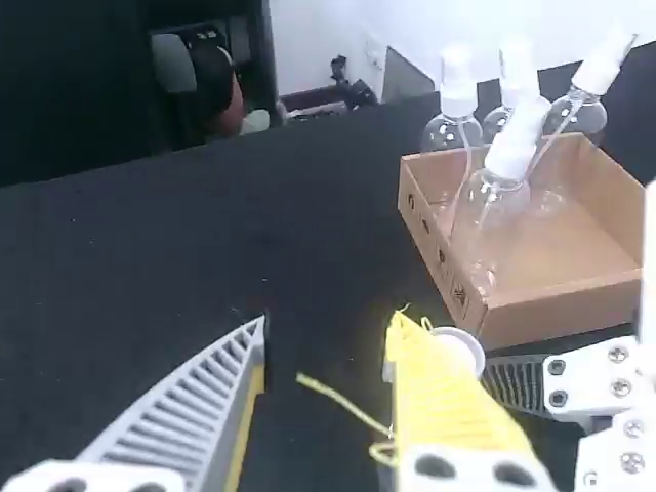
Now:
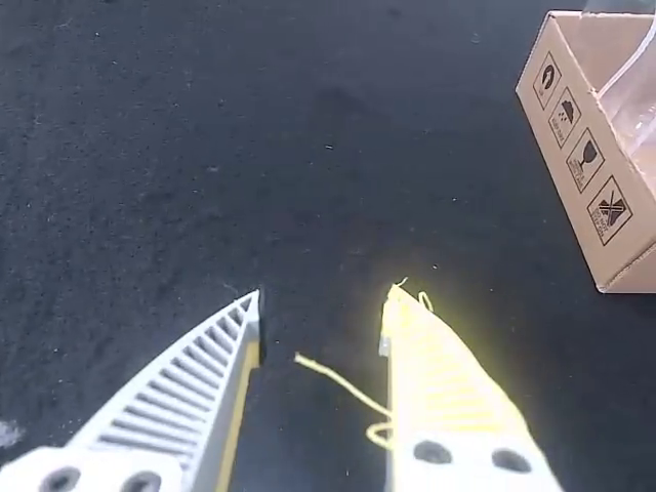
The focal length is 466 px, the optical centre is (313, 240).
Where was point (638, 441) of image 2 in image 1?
hidden
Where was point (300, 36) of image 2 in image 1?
[232, 185]
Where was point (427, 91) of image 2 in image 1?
[333, 216]
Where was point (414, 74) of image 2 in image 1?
[322, 203]
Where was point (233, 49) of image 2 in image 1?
[181, 206]
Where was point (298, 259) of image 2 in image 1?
hidden
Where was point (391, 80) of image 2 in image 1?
[305, 211]
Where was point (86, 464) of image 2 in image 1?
on the gripper
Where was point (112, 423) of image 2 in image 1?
on the gripper
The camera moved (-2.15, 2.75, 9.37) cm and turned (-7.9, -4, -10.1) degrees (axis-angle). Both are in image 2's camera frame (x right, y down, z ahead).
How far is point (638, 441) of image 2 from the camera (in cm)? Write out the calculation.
In image 1: hidden, so can't triangulate
Estimated depth ≈ 18.1 cm
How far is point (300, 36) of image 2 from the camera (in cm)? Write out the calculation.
In image 1: (232, 185)
Lens distortion: small
Without the rotation = (232, 185) rotated by (7.9, 4, 10.1) degrees = (280, 109)
Disparity in y = 109 − 36 = 73 px
Pixels from centre = 109 − 240 = -131 px
Depth = (focal length × move down − pixels from centre × move ahead) / disparity = (466 × 2.75 − (-131) × 9.37) / 73 = (1281.5 − (-1227.47)) / 73 = 2508.97 / 73 = 34.4 cm
